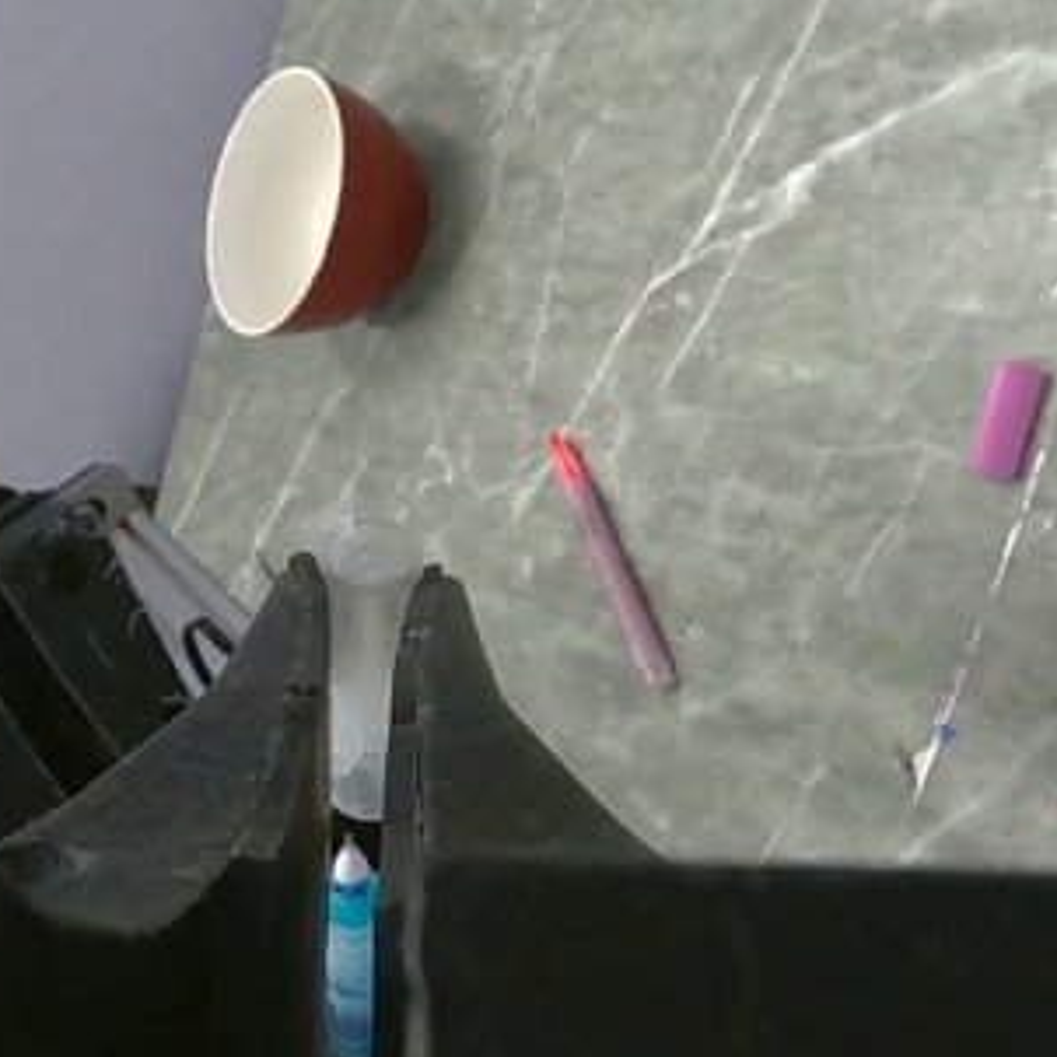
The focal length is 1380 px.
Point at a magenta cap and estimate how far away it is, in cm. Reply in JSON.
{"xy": [1009, 418], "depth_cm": 36.3}
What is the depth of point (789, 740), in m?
0.413
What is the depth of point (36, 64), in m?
0.717
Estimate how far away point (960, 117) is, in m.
0.392
